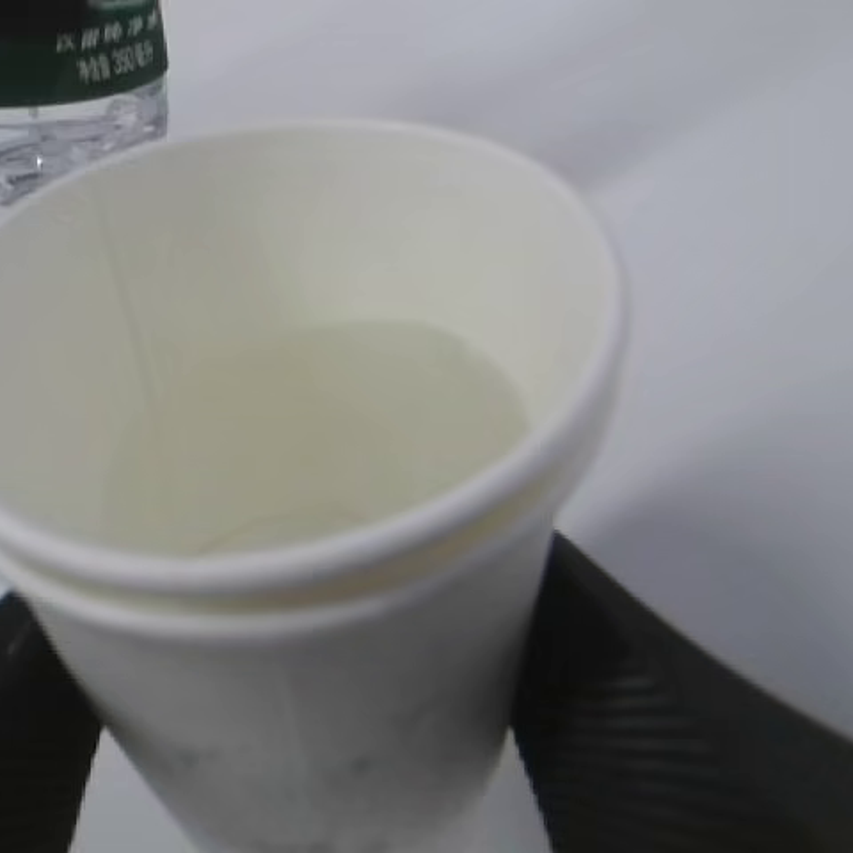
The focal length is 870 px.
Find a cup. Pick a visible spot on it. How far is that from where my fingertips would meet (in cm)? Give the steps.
Where the fingertips would meet: pixel (308, 577), depth ≈ 12.1 cm
Cup: pixel (286, 626), depth ≈ 6.9 cm
Forward = object depth - fingertip depth = 6.9 - 12.1 = -5.2 cm
Right of the fingertips ≈ -0.1 cm
Down from the fingertips ≈ -0.7 cm
Total distance = sqrt(forward^2 + right^2 + down^2) = sqrt((-5.2)^2 + (-0.1)^2 + (-0.7)^2) = 5.2 cm
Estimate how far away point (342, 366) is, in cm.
13.0
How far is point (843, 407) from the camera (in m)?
0.21
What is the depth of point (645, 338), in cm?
24.9
